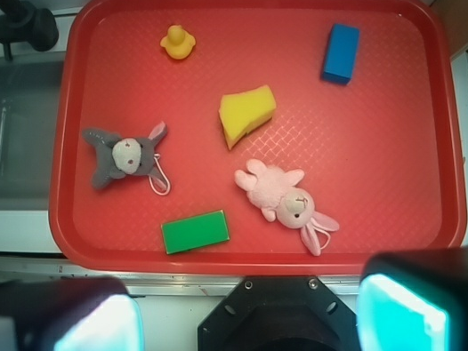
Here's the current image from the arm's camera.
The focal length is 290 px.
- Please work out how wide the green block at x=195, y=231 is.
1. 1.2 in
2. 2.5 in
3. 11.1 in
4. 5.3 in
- 1
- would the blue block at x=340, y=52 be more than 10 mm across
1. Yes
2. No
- 1
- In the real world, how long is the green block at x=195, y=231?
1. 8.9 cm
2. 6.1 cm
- 2
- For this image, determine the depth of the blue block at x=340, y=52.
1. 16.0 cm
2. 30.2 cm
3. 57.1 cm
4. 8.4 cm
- 2
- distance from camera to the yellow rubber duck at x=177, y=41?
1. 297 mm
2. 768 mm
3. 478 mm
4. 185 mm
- 1
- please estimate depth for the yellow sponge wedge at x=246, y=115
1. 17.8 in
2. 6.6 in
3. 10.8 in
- 3
